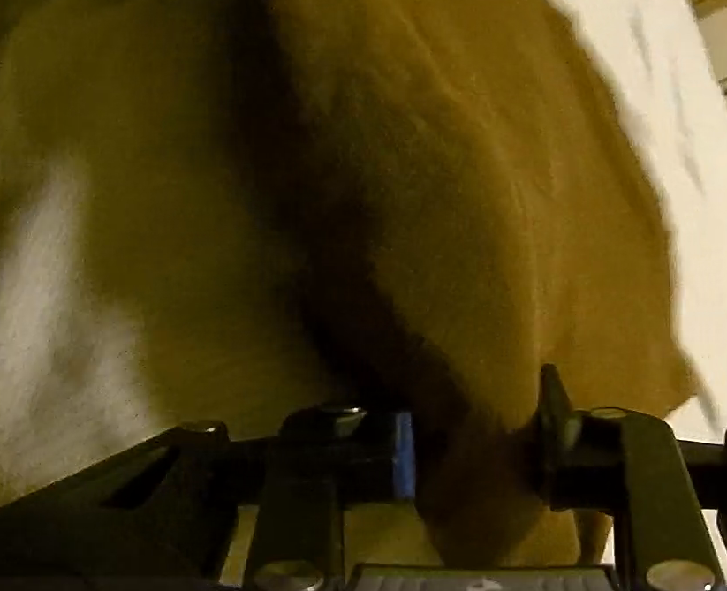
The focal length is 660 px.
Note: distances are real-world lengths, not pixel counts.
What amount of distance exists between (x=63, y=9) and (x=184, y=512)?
0.444ft

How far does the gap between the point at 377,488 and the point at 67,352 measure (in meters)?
0.080

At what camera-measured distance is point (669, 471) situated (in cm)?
7.5

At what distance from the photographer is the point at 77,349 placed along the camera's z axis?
13.4 centimetres

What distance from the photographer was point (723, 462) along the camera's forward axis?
80 mm

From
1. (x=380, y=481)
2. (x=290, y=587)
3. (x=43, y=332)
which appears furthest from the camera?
(x=43, y=332)

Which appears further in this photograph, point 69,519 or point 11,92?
point 11,92

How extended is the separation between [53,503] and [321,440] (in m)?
0.040

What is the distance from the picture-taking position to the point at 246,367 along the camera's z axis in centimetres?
15.7

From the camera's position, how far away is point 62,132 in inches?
5.60

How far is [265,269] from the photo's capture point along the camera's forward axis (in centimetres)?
16.4

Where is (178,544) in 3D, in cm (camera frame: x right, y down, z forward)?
(-2.2, 2.8, 6.9)

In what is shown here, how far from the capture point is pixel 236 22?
0.174m

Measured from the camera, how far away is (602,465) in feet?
0.283

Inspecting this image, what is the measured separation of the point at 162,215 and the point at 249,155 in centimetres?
2.8

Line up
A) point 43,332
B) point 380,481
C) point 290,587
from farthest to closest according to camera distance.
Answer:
1. point 43,332
2. point 380,481
3. point 290,587

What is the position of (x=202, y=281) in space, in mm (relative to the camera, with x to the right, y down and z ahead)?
(-39, -3, 156)

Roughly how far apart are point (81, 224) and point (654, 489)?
0.128 m

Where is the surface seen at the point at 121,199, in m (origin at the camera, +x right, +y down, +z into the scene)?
(-0.059, -0.022, 0.149)

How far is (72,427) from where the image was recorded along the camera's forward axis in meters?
0.129

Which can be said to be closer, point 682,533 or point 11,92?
point 682,533

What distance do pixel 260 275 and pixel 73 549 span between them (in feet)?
0.339
